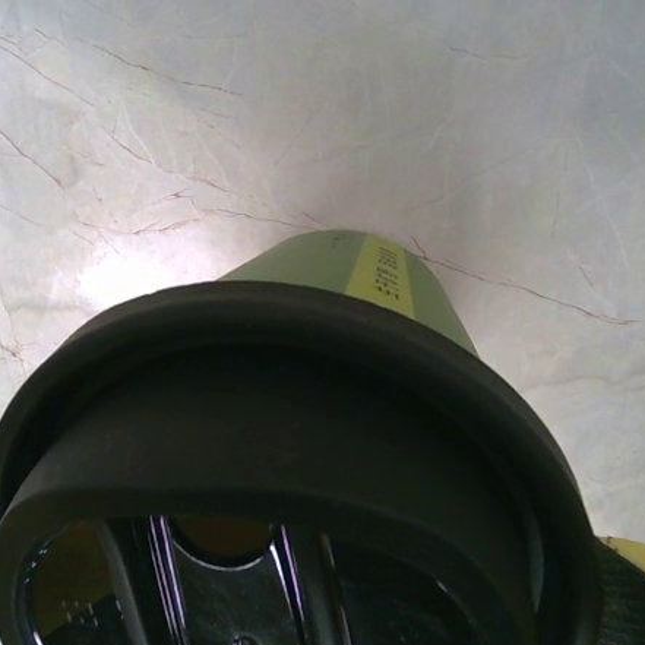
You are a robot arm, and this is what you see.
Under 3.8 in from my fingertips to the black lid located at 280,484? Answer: Yes.
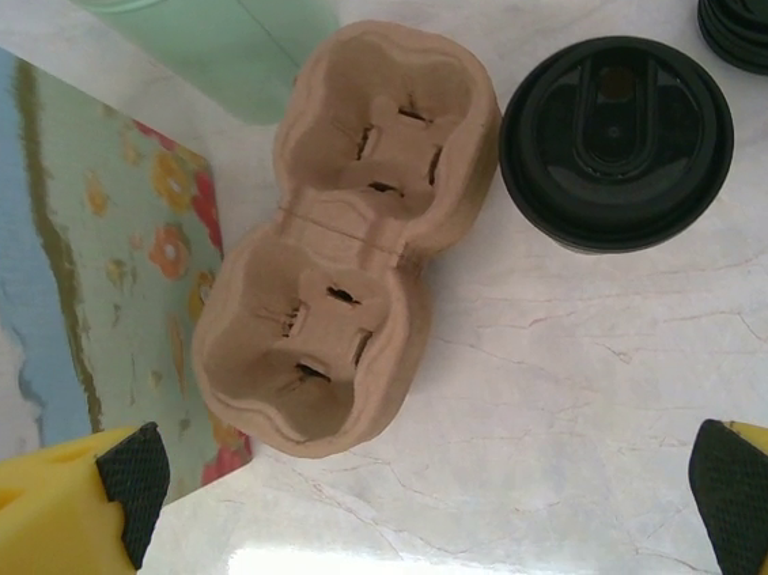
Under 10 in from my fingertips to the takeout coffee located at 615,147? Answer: Yes.
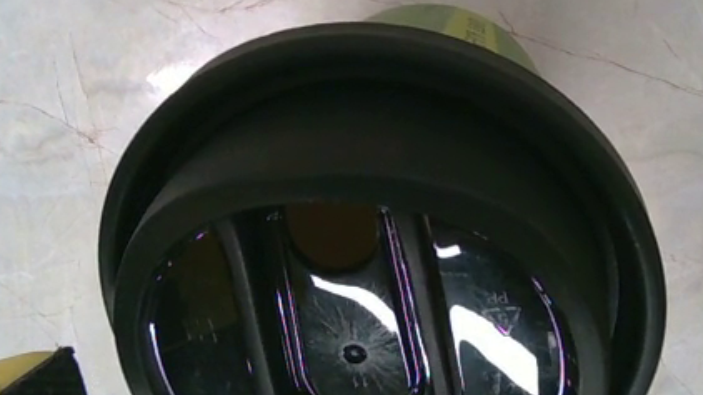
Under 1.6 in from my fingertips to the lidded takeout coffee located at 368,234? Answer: Yes.
